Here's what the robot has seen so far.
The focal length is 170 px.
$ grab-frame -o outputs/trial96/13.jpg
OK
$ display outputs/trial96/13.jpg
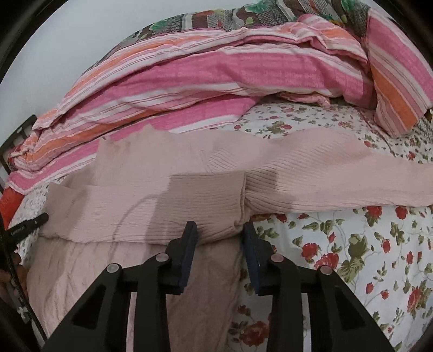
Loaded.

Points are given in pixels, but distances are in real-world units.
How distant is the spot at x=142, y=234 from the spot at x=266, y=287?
Somewhere around 4.3 inches.
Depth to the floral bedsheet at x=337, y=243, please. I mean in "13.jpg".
The depth is 3.8 inches.
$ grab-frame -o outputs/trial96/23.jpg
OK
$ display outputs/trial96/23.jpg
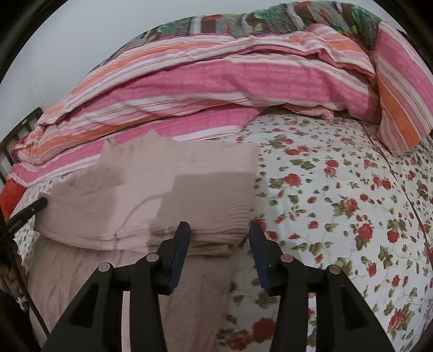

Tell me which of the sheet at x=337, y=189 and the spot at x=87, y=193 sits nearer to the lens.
That's the sheet at x=337, y=189.
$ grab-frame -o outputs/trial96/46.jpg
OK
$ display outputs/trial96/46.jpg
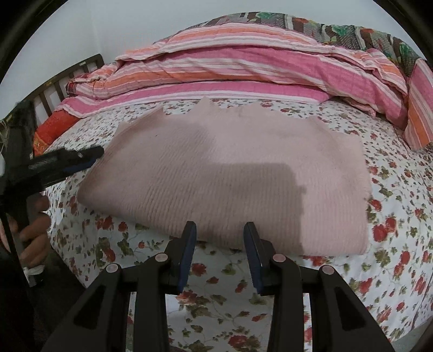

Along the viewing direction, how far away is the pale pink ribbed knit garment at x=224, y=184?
Looks like 6.3 inches.
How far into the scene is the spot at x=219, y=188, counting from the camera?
I'd say 6.2 inches.
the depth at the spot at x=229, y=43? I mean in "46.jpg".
13.5 inches.
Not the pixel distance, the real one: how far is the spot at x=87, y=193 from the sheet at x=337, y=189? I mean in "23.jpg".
They're about 14.5 inches apart.
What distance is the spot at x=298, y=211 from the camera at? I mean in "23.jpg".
It's roughly 5.9 inches from the lens.
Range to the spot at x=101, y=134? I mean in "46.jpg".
Estimated at 13.7 inches.
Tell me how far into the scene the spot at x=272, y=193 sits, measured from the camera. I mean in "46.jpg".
It's about 5.8 inches away.
